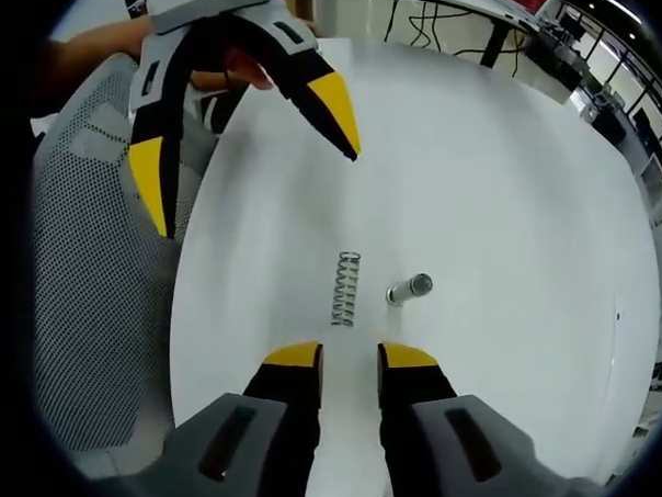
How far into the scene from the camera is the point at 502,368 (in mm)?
135

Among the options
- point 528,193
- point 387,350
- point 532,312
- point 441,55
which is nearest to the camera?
point 387,350

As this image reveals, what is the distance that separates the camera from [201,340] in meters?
0.16

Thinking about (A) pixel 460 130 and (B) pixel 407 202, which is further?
(A) pixel 460 130

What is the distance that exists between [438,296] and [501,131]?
24.2cm

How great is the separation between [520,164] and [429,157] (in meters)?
0.13

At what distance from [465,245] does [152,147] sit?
0.22 meters

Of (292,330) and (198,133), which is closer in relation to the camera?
(292,330)

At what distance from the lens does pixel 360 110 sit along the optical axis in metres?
0.22

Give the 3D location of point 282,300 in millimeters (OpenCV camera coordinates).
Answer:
(-36, 37, 164)

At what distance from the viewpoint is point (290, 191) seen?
19.1 cm

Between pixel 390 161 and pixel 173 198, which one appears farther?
pixel 390 161

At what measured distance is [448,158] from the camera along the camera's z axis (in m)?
0.20

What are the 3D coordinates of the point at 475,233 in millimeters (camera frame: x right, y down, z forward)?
(124, -13, 172)

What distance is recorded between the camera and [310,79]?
0.307 ft

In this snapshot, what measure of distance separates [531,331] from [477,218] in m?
0.12

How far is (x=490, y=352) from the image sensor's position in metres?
0.14

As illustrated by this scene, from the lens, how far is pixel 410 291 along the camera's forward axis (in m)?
0.11

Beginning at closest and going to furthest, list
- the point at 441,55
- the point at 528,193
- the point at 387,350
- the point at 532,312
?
the point at 387,350 → the point at 532,312 → the point at 528,193 → the point at 441,55

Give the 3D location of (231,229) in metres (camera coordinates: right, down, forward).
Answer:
(-0.084, -0.015, 0.183)

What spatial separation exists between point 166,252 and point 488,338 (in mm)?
302

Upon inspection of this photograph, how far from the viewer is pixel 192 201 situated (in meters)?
0.21

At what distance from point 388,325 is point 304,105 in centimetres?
15.0
